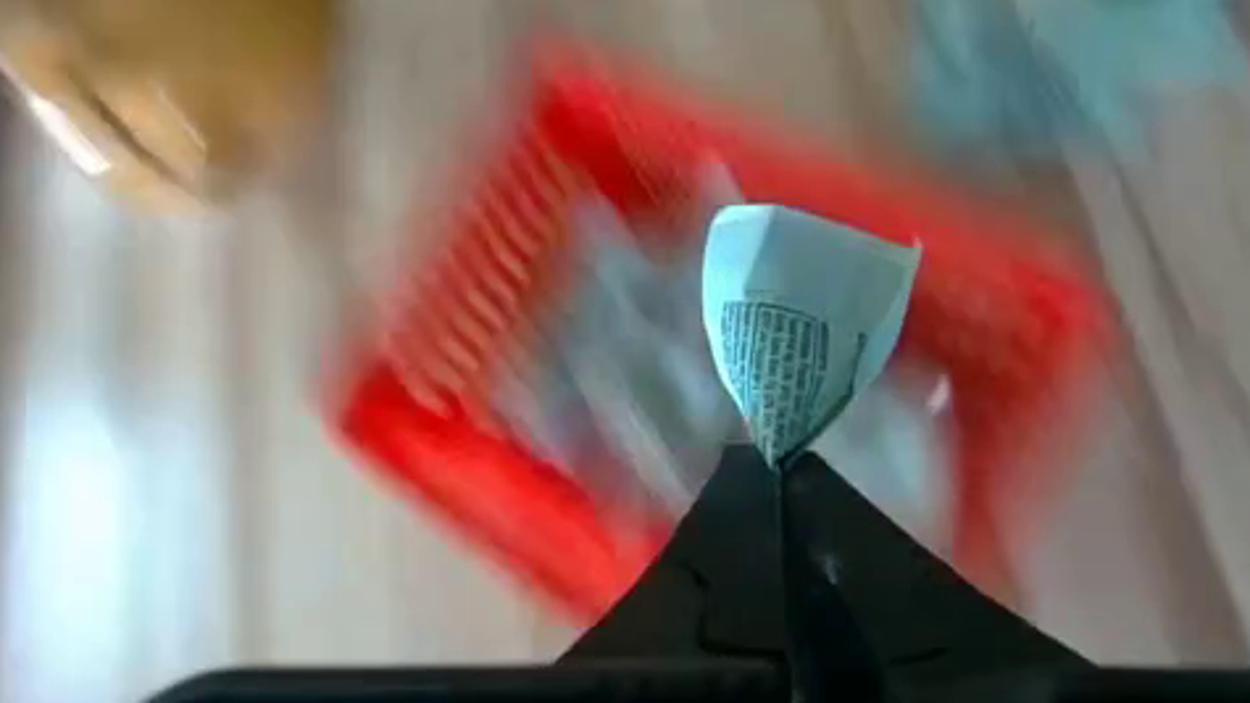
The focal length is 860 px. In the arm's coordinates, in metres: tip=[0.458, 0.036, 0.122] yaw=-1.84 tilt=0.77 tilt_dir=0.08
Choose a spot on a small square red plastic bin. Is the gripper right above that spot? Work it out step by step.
Small square red plastic bin: at (609, 140)
Going straight down, the gripper lands at: (898, 583)
Offset right in the image ≈ -0.063 m
Offset up in the image ≈ 0.117 m
Image right, in the arm's axes = (cos(yaw), sin(yaw)) = (cos(-1.84), sin(-1.84)) = (-0.266, -0.964)
Image up, in the arm's axes = (-sin(yaw), cos(yaw)) = (0.964, -0.266)
Move = offset right · image right + offset up · image up = -0.063 · (-0.266, -0.964) + 0.117 · (0.964, -0.266) = (0.130, 0.030) m
Goal = tip + move = (0.458, 0.036) + (0.130, 0.030) = (0.588, 0.066) m
Distance to move = √(0.130² + 0.030²) = 0.133 m
Lined up (within 0.02 m)? 0.133 ≥ 0.02, so no
